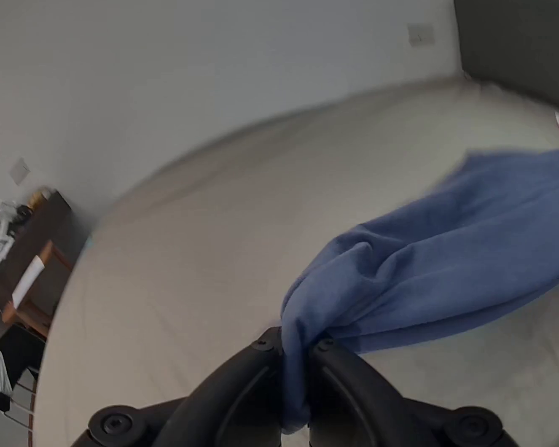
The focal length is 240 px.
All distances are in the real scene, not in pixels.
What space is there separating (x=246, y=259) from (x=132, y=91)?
0.900 meters

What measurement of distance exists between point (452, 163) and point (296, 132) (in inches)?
20.69

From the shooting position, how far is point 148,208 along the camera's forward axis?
0.773m

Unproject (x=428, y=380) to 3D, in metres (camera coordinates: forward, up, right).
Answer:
(0.189, -0.172, 0.160)

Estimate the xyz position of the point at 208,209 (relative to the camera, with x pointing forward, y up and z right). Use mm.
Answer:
(608, 37, -185)

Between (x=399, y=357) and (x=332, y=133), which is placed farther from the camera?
(x=332, y=133)

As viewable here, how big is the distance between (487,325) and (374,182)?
0.346 metres

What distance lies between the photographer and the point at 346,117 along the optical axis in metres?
0.784

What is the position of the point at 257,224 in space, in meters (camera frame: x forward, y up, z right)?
(0.494, -0.002, -0.046)

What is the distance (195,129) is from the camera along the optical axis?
947 mm

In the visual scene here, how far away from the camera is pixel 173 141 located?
3.140ft

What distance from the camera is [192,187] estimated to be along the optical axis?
749mm

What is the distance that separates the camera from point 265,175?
0.638 m

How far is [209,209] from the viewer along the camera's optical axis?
23.88 inches

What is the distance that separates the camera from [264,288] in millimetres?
367

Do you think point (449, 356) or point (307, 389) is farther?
point (449, 356)

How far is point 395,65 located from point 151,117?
1.134m

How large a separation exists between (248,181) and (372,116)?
47.9cm

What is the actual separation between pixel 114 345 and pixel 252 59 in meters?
1.028

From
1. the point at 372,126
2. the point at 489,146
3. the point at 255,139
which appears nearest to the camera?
the point at 489,146

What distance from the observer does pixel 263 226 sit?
48.1cm

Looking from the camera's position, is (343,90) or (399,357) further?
(343,90)

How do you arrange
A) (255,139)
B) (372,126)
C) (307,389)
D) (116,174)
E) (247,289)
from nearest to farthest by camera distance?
1. (307,389)
2. (247,289)
3. (372,126)
4. (255,139)
5. (116,174)
